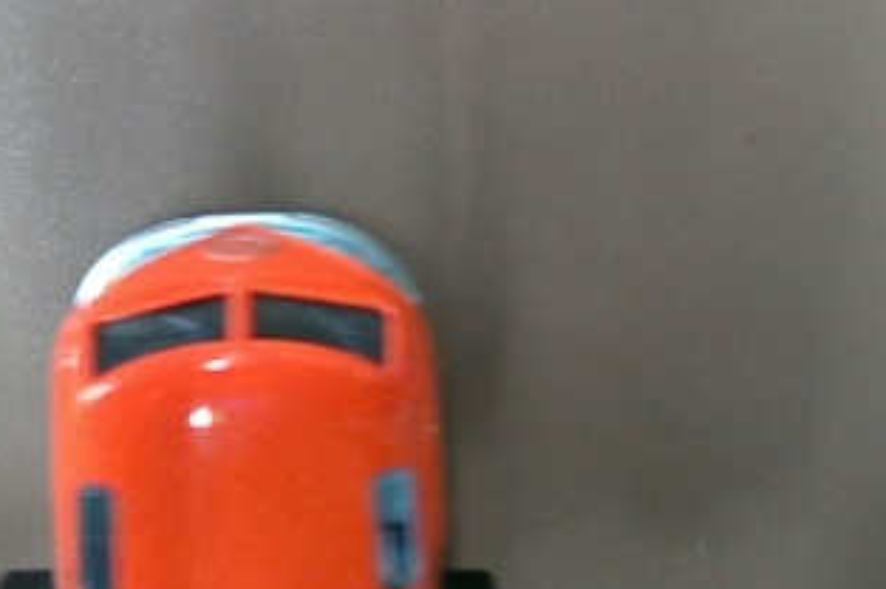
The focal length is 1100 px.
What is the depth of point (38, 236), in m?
0.167
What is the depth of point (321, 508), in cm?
12.3
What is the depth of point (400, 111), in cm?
16.8
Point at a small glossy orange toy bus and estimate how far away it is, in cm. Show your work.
Location: (250, 519)
Opposite edges: (58, 545), (443, 545)
Span in pixels = 443 - 58 = 385 px
Actual span ≈ 4.6 cm
Distance from the camera = focal length * actual span / span in pixels = 1100 * 4.6 / 385 = 13.1 cm
